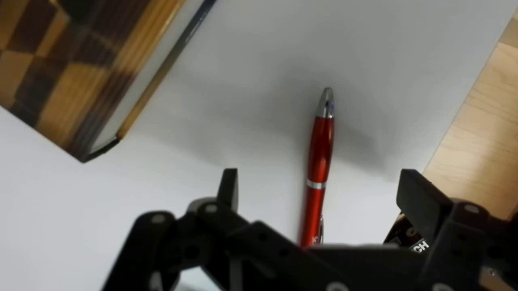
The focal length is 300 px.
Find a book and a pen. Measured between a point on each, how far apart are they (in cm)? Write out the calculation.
Book: pixel (81, 68), depth ≈ 13.1 cm
Pen: pixel (319, 161), depth ≈ 16.9 cm
Offset across the image ≈ 12.1 cm
Depth offset = 16.9 - 13.1 = 3.8 cm
Total distance = √(offset across the image² + depth offset²) = √(12.1² + 3.8²) = 12.7 cm
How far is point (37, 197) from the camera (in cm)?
20.7
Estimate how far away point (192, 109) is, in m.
0.176
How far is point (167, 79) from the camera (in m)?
0.171
